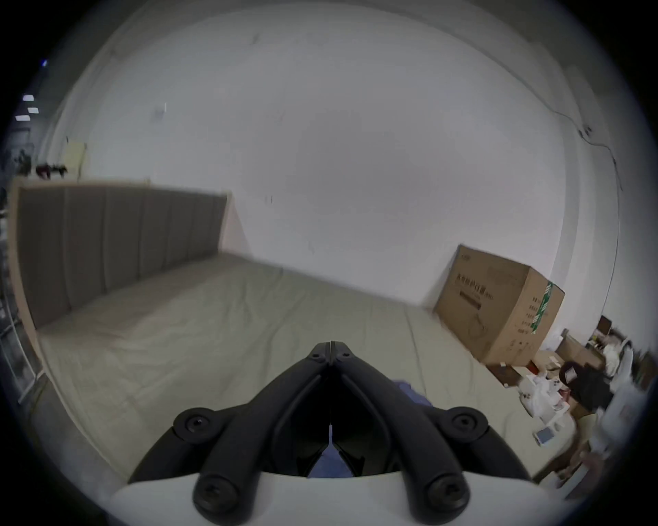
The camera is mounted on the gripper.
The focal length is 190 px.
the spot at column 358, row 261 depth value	115.3 centimeters
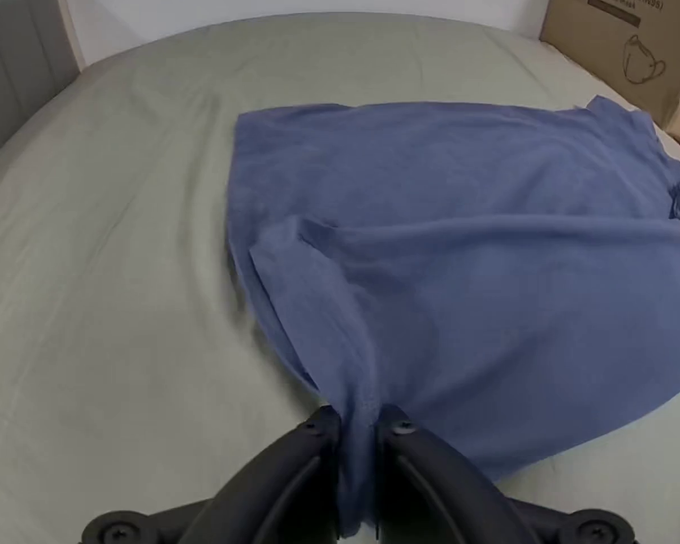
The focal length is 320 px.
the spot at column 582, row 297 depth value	17.0 centimeters
